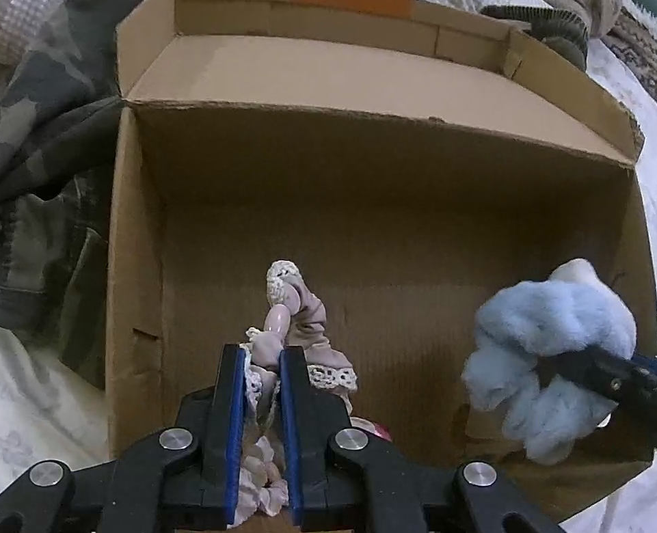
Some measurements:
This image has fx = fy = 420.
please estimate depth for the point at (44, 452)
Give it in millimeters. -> 178mm
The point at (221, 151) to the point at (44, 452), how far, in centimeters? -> 18.9cm
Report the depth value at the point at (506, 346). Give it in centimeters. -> 19.4cm
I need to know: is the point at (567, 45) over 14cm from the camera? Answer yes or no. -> yes
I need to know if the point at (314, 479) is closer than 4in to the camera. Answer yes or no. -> yes
